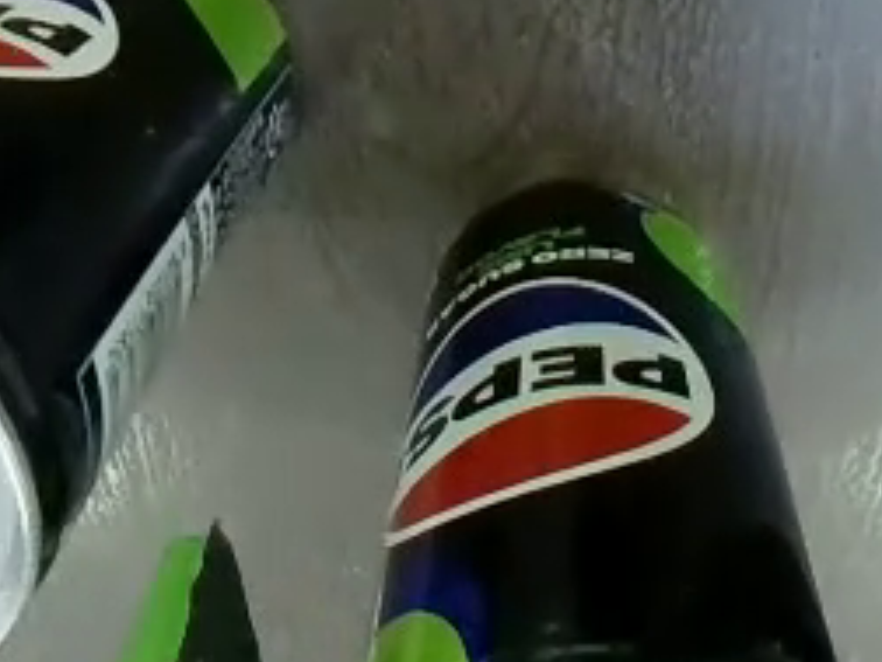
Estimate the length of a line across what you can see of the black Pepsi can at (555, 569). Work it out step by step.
Actual span ≈ 4.4 cm
Edge pixels: (386, 569), (810, 569)
Apparent span = 810 - 386 = 424 px
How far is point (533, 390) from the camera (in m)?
0.147
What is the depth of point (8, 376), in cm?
9.8
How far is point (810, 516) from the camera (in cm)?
23.7
